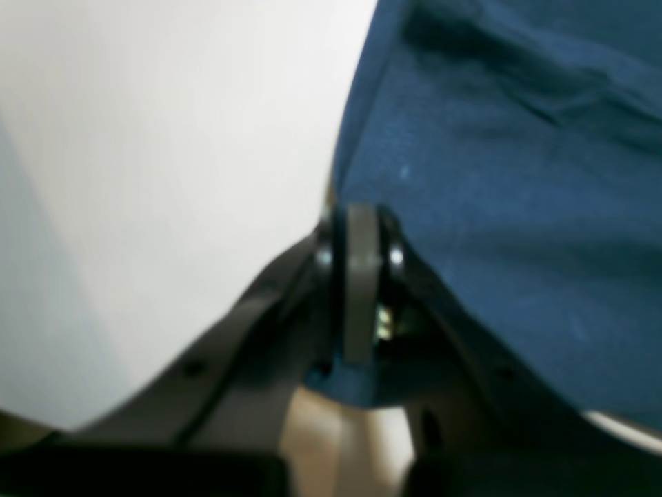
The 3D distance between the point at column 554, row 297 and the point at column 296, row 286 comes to ten centimetres.
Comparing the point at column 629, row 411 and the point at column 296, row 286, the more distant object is the point at column 629, row 411.
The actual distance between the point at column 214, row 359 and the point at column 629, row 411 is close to sixteen centimetres.
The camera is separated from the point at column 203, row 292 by sixteen centimetres.
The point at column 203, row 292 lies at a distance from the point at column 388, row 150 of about nine centimetres.
